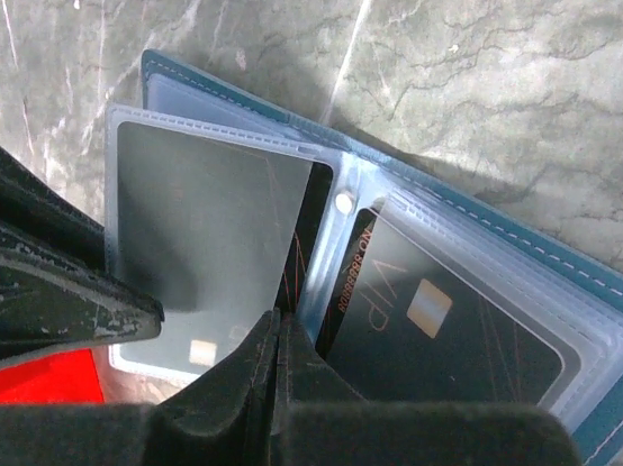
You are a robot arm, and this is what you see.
What's the lateral misalignment of the blue card holder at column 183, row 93 relative to the jaws?

The off-center distance of the blue card holder from the gripper centerline is 0.030 meters left.

Which way should the end effector shift to line up with the dark VIP card at column 422, row 341, left or right?

To center on the dark VIP card at column 422, row 341, the arm must translate right.

how far do the fingers have to go forward to get to the blue card holder

Only counting the approach direction, the blue card holder is forward of the fingertip plane by 0.051 meters.

